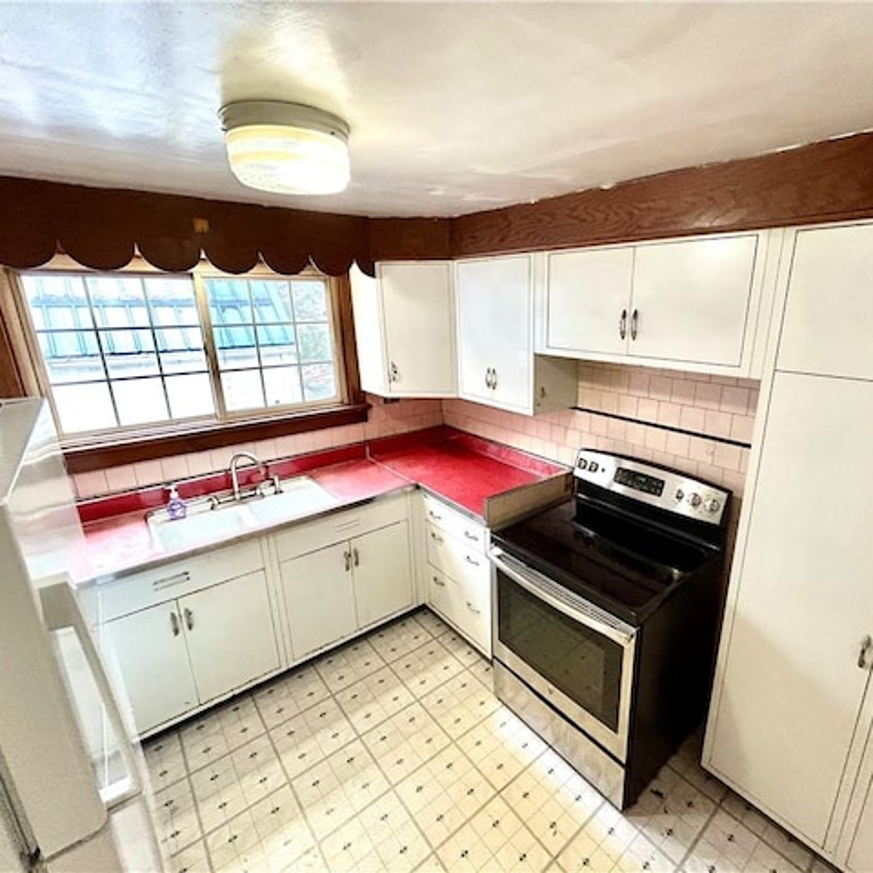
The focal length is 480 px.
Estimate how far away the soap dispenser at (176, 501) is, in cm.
225.2
